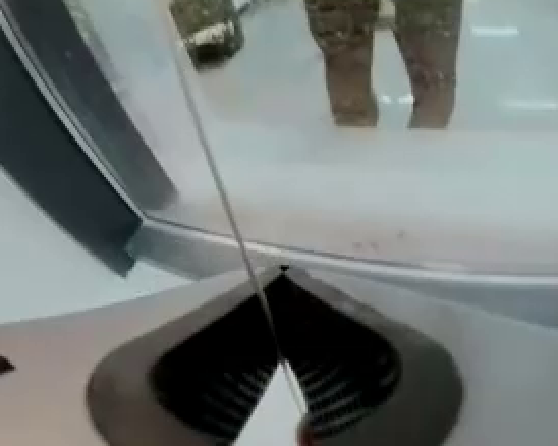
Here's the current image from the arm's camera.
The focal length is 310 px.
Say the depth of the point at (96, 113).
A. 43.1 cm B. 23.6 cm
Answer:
A
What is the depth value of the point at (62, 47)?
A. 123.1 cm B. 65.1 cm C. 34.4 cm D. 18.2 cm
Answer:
C
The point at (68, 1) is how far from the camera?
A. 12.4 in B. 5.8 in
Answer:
A
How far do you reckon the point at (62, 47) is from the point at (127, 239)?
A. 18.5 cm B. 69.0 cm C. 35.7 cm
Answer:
C
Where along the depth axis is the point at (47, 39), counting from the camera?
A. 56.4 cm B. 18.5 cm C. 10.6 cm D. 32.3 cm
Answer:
D
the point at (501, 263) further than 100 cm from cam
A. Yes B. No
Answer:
B
